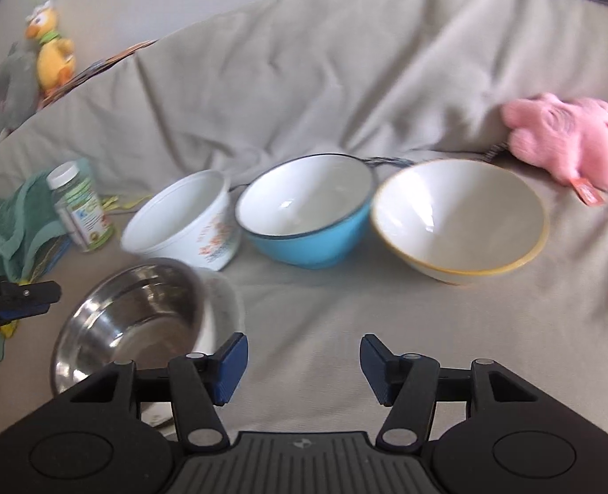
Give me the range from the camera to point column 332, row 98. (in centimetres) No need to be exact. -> 43 centimetres
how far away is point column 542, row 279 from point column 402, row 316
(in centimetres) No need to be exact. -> 14 centimetres
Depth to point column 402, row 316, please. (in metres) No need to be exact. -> 0.27 metres
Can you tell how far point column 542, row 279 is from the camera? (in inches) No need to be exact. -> 10 inches
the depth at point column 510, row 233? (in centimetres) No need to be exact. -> 26 centimetres
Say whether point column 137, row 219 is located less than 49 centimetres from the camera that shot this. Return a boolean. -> true
